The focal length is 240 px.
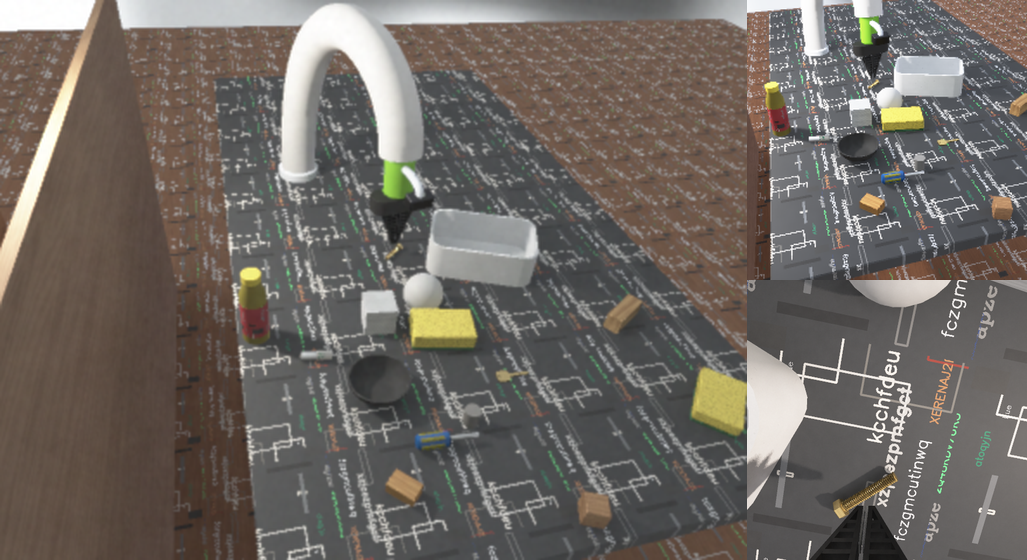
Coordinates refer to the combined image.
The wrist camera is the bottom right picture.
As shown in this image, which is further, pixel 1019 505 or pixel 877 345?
pixel 1019 505

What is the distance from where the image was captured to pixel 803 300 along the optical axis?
0.157 m

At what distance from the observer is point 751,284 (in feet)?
0.505

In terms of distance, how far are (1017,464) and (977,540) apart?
0.224 ft

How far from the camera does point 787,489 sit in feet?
0.590

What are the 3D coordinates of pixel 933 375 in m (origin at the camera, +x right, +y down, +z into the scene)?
(0.032, -0.031, 0.168)

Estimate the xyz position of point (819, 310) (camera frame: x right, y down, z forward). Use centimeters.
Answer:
(-4.5, -7.4, 15.8)

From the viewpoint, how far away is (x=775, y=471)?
6.97 inches

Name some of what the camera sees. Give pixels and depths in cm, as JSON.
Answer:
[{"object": "bolt", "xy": [863, 495], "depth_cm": 17.3}]

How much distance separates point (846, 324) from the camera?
0.160 metres

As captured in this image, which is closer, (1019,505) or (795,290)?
(795,290)

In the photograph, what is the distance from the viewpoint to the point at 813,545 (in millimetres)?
189

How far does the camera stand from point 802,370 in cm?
16.5

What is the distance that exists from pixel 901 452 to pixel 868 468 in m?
0.027

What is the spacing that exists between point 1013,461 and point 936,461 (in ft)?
0.187

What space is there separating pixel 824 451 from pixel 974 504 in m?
0.122

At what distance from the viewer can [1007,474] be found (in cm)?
18.3
